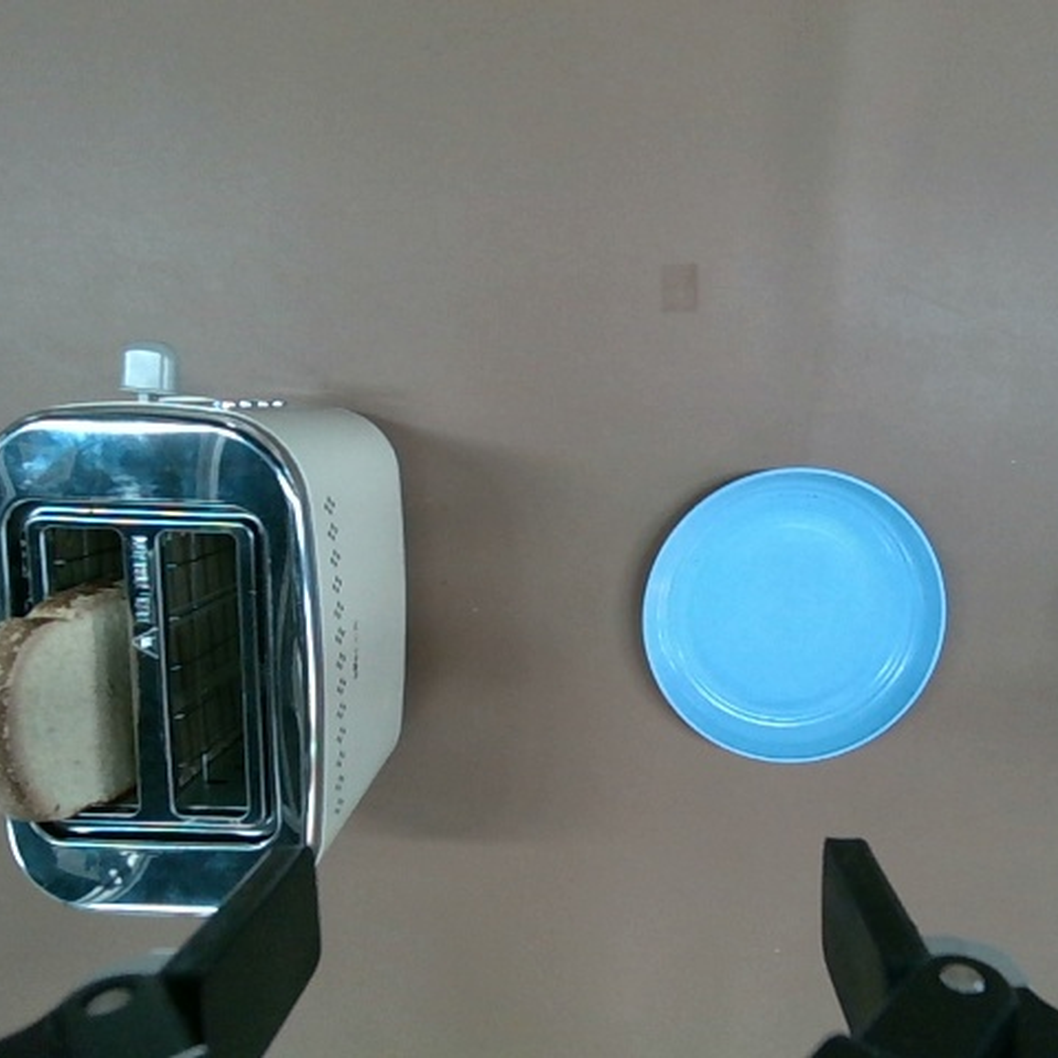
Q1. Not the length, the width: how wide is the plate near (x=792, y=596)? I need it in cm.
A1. Around 19.6 cm, I'd say.

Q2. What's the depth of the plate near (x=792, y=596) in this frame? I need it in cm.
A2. About 57.1 cm.

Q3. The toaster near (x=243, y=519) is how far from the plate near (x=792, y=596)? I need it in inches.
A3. That's roughly 13.5 in.

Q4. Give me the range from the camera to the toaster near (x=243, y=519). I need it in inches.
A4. It's roughly 15.0 in from the lens.

